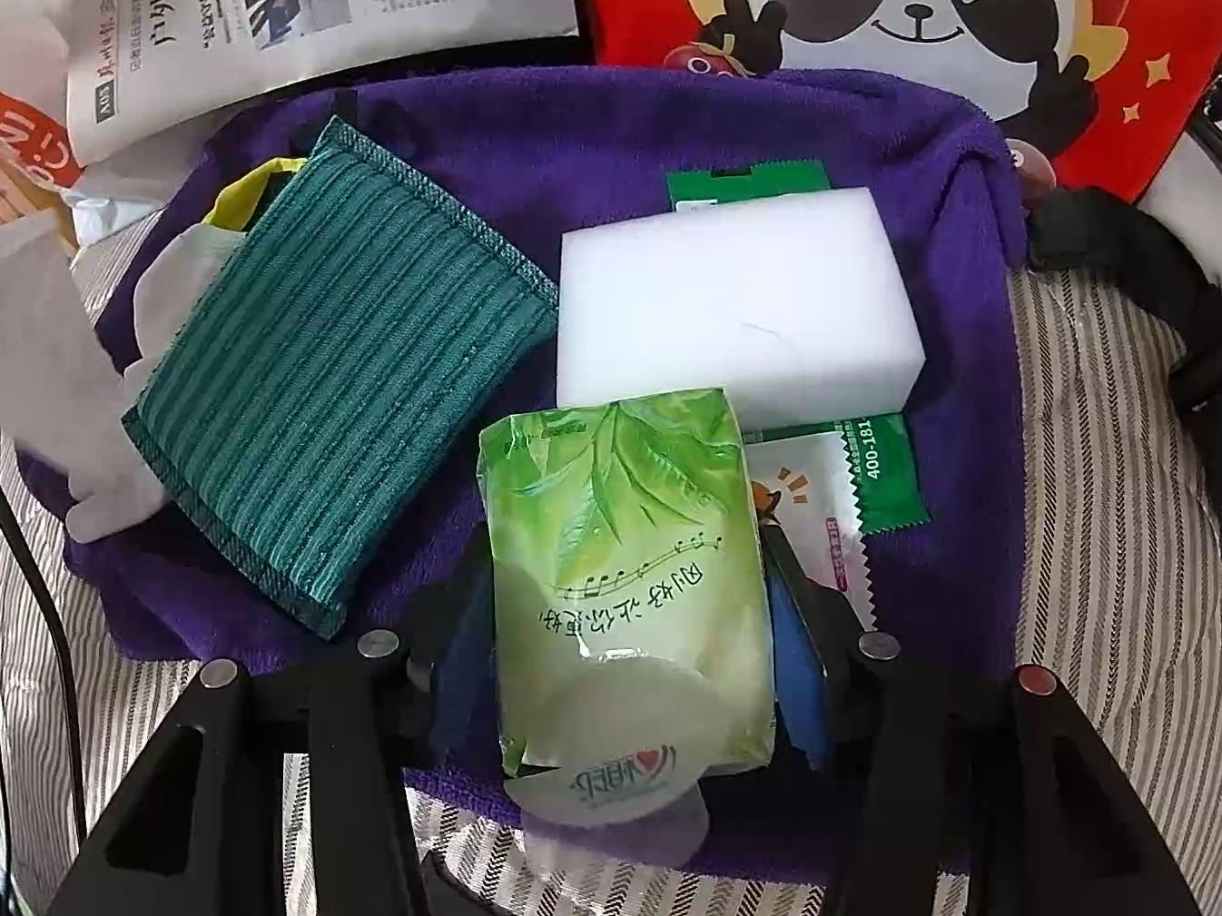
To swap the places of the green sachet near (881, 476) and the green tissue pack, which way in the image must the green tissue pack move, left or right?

right

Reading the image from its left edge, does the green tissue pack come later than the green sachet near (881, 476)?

no

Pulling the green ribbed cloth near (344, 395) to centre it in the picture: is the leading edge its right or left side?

right

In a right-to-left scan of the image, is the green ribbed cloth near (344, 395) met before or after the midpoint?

after

